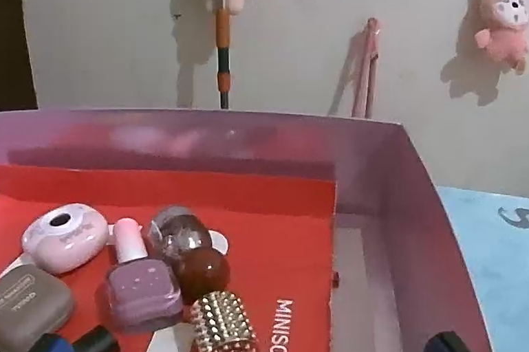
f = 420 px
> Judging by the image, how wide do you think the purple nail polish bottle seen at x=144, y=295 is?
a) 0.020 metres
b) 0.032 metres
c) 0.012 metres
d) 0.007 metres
b)
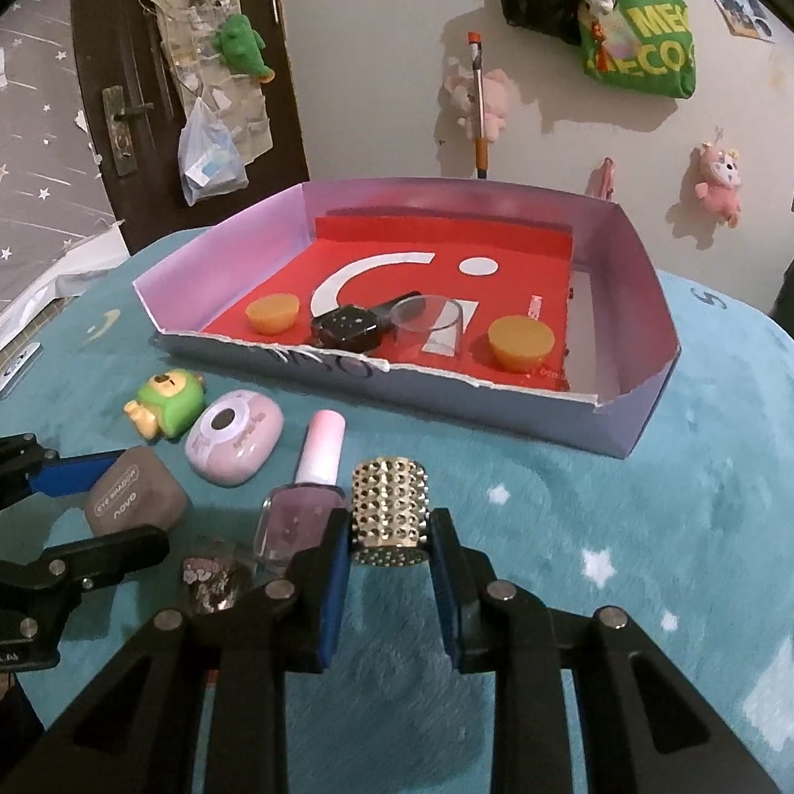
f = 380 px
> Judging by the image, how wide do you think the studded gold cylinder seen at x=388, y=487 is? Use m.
0.023 metres
